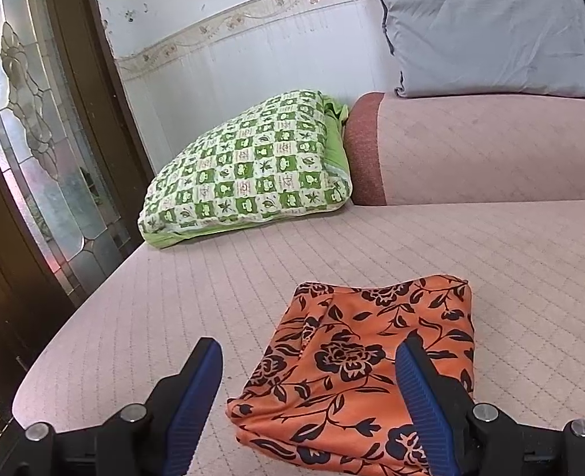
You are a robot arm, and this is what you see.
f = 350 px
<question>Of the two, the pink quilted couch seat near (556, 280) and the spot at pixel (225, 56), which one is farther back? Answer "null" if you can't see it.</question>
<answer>the spot at pixel (225, 56)</answer>
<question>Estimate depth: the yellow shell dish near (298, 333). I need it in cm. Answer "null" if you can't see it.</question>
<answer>null</answer>
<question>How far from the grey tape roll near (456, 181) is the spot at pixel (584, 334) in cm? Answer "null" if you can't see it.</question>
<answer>null</answer>
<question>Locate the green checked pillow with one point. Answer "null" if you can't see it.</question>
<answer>(247, 172)</answer>
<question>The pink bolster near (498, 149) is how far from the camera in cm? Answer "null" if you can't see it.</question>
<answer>67.5 cm</answer>
